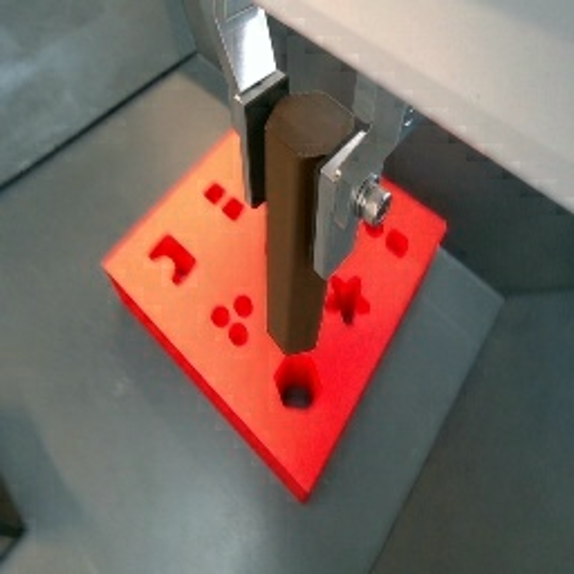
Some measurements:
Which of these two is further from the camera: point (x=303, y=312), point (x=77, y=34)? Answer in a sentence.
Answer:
Of point (x=303, y=312) and point (x=77, y=34), the one sitting further away is point (x=77, y=34).
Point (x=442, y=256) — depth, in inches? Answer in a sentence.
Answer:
The distance from the camera to point (x=442, y=256) is 15.0 inches.
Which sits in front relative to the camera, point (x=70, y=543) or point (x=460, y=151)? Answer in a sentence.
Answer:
From the camera's viewpoint, the closer of point (x=70, y=543) and point (x=460, y=151) is point (x=70, y=543).
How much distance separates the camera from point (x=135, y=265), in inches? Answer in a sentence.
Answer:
Looking through the camera, point (x=135, y=265) is about 12.3 inches away.
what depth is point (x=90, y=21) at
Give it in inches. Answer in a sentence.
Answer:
In this image, the depth of point (x=90, y=21) is roughly 17.9 inches.
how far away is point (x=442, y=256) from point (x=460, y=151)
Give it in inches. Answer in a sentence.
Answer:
A straight line from point (x=460, y=151) to point (x=442, y=256) would be 3.4 inches long.
